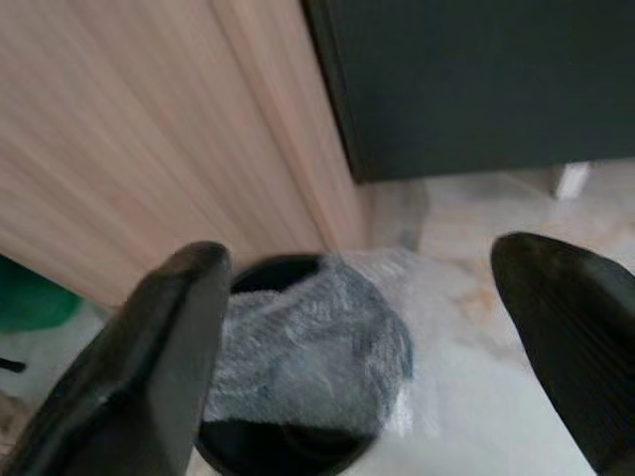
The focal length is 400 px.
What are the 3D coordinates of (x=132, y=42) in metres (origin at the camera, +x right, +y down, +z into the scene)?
(-0.141, -0.146, 0.313)

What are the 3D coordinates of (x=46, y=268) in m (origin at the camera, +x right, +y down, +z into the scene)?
(-0.535, 0.076, 0.806)

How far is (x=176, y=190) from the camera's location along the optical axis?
0.507 m

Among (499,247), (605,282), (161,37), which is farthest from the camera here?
(161,37)

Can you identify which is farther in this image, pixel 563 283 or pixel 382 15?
pixel 382 15

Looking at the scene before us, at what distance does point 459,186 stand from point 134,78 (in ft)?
2.327

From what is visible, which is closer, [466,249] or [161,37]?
[161,37]

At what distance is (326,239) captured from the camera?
58.9 cm

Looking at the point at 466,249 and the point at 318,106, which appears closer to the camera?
the point at 318,106

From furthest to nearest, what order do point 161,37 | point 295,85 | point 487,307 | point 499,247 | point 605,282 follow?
1. point 487,307
2. point 295,85
3. point 161,37
4. point 499,247
5. point 605,282

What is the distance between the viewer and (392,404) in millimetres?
452

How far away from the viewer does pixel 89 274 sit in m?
0.832

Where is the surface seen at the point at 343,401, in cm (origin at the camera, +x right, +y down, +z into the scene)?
(3.4, 19.8, 46.6)

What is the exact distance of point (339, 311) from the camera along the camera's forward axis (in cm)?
49.9

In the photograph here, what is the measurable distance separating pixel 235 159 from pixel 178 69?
0.403 feet

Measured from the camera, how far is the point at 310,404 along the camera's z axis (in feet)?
1.571

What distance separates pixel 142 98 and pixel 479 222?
0.689 m

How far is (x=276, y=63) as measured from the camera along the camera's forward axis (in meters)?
0.364

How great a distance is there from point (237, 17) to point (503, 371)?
67.5 cm

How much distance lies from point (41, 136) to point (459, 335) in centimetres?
69.7

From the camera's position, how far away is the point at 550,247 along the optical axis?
0.081m

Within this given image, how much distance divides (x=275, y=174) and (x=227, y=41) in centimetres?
17.6

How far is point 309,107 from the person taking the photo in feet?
1.526
